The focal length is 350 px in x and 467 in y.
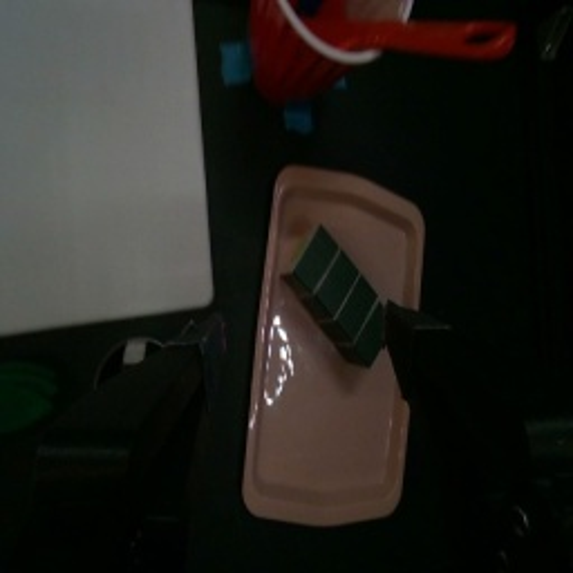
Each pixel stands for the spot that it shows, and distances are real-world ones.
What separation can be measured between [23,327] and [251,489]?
0.19 m

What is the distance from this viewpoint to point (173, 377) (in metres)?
0.09

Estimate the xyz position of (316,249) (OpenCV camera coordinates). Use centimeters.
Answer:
(2.1, -2.2, 27.0)

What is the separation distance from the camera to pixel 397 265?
331 mm

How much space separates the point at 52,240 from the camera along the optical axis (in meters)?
0.24

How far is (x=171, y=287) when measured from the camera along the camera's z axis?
0.878 feet

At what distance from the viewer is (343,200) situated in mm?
314

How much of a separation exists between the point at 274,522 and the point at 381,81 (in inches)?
12.34

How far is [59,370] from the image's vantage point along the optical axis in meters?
0.24

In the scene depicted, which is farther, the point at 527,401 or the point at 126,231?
the point at 126,231

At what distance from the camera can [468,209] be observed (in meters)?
0.36

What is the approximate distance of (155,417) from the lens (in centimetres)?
8.2

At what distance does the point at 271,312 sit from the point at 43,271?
0.545 ft

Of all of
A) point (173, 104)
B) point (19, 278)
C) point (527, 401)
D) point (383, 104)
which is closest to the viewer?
point (527, 401)

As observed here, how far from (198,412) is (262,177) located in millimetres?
203

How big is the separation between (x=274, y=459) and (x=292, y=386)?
0.05 meters

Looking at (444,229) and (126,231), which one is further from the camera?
(444,229)

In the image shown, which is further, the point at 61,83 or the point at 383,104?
the point at 383,104

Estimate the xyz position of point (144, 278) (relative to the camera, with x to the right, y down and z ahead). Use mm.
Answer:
(-108, -5, 262)

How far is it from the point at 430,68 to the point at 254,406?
0.986ft

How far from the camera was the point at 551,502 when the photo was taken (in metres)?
0.07

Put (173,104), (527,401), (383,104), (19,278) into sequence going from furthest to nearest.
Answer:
(383,104) → (173,104) → (19,278) → (527,401)

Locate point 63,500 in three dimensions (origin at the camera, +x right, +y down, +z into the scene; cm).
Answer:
(-4.5, 3.2, 7.0)
